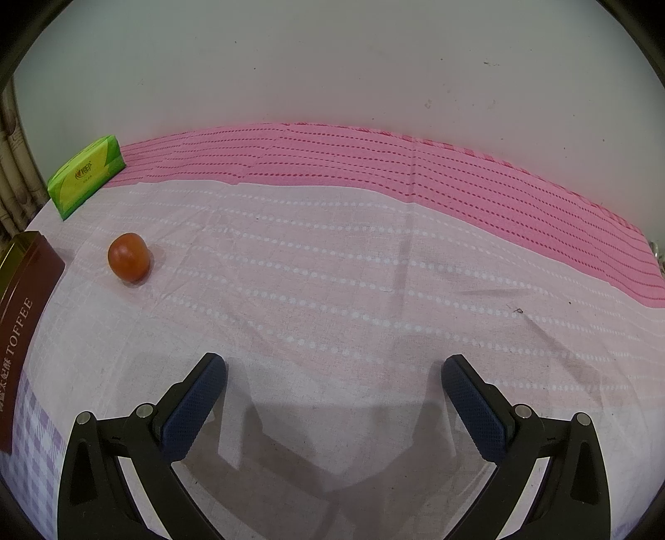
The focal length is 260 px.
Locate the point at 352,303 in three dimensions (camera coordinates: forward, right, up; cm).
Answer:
(13.1, 1.0, -1.1)

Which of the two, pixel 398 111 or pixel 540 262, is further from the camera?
pixel 398 111

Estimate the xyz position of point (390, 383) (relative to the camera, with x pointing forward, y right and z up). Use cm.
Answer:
(10.6, 2.5, -4.5)

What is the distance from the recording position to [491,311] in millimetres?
126

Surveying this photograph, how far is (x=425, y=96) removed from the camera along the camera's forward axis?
0.724ft

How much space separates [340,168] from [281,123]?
147 mm

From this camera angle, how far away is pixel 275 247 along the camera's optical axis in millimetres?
156

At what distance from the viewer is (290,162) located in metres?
0.221

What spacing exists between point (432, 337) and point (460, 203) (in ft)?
0.419

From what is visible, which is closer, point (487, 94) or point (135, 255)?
point (135, 255)

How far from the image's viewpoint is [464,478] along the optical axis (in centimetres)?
7.6

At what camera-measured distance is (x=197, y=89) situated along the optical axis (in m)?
0.254

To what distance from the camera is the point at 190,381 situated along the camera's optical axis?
0.259 ft

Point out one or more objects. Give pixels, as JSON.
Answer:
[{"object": "green tissue pack", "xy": [85, 181]}]

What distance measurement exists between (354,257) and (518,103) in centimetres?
28.1

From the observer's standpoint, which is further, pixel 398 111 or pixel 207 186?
pixel 398 111

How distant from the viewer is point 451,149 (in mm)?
248

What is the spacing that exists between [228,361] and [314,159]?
193 millimetres
